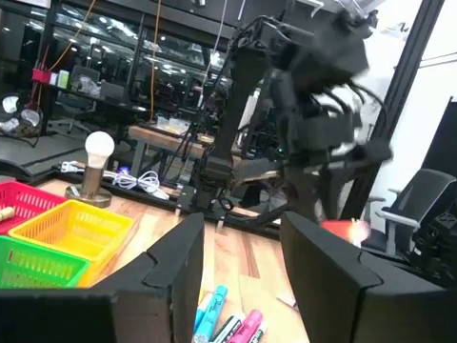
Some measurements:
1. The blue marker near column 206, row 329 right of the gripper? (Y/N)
N.
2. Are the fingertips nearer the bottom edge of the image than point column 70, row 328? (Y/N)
N.
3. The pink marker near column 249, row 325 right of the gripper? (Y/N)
Y.
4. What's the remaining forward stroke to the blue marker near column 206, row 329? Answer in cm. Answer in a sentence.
The gripper's remaining advance to be level with the blue marker near column 206, row 329 is 18.6 cm.
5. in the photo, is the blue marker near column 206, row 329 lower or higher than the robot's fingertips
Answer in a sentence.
The blue marker near column 206, row 329 is lower in the photo.
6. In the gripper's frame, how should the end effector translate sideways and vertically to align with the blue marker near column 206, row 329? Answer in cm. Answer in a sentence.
In the end effector's frame, pointing the fingers straight at the blue marker near column 206, row 329 calls for a shift of 2.4 cm to the left and 24.4 cm down.
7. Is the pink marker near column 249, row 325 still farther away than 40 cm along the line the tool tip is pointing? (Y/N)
N.
